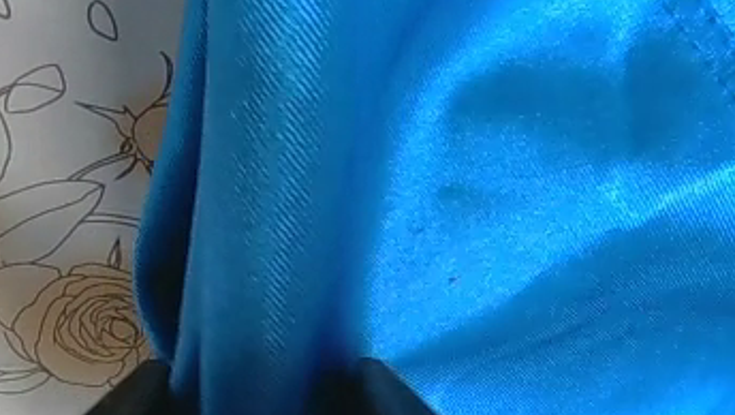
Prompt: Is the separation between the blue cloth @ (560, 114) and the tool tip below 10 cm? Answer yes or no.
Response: yes

